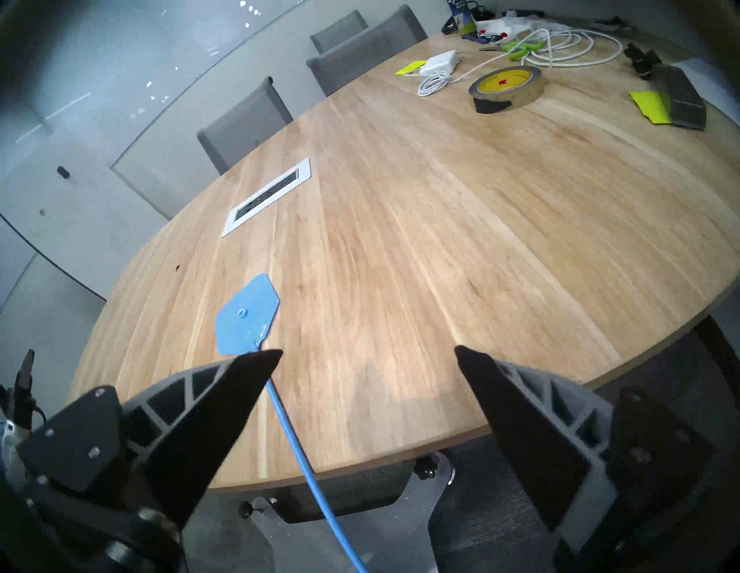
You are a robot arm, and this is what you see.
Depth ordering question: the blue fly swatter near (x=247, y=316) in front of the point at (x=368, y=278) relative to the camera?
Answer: no
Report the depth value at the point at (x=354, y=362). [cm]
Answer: The depth is 24.9 centimetres.
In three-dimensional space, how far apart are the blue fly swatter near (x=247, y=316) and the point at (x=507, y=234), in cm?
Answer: That's roughly 32.6 centimetres.
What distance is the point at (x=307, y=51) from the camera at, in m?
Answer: I'd say 2.155 metres.
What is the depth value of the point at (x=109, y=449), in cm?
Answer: I'd estimate 4.3 centimetres.
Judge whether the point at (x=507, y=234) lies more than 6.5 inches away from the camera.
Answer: yes
